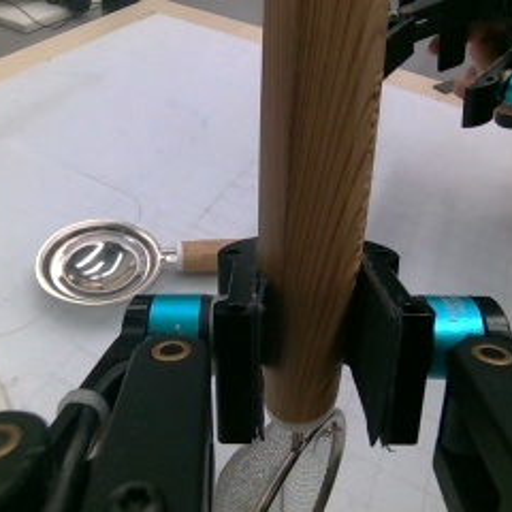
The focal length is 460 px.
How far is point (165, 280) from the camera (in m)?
0.289
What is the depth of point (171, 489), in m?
0.047
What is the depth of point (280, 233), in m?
0.085
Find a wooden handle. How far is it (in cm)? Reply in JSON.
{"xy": [325, 35], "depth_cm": 7.0}
